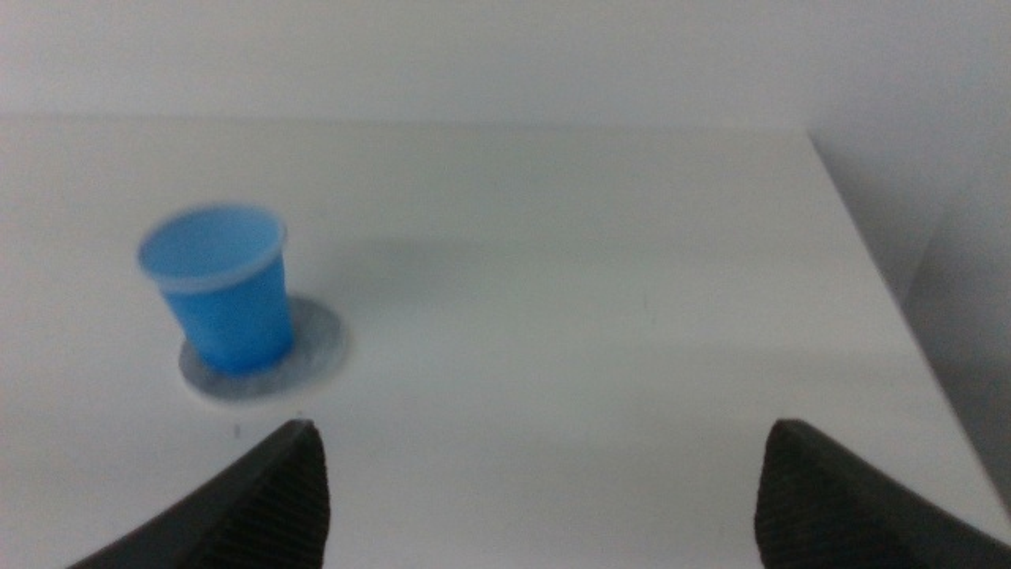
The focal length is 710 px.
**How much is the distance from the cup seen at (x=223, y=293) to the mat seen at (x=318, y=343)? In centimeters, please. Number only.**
7.7

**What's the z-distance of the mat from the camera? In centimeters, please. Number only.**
40.1

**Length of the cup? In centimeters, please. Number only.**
8.7

